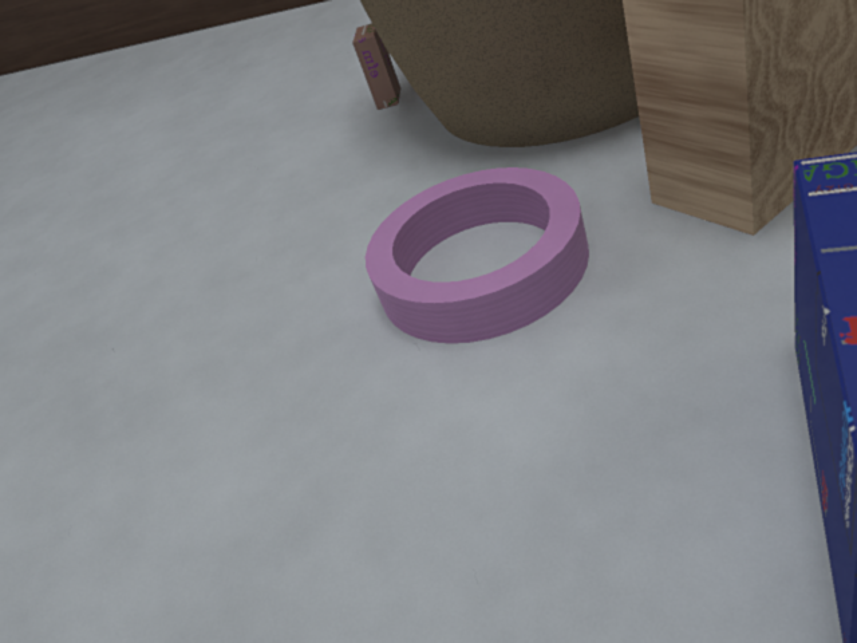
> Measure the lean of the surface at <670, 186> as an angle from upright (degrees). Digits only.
0
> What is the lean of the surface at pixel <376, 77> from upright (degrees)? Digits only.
0
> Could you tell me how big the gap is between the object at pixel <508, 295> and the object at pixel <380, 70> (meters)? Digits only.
0.17
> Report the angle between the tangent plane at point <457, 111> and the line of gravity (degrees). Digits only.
18
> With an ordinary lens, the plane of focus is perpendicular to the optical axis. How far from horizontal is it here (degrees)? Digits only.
52
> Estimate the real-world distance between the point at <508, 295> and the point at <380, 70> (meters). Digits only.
0.28
